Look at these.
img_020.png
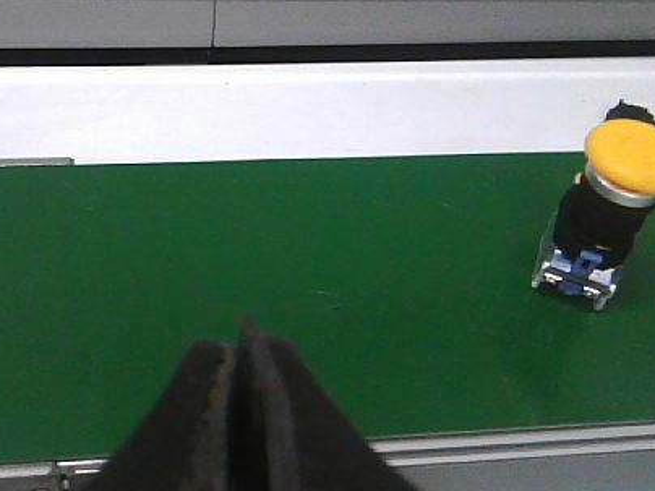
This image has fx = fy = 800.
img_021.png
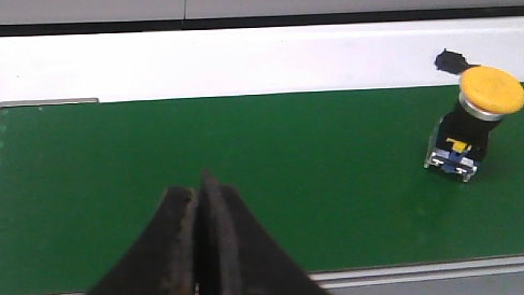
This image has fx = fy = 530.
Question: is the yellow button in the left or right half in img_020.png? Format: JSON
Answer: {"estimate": "right"}

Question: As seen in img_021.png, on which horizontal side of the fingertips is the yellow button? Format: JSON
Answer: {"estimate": "right"}

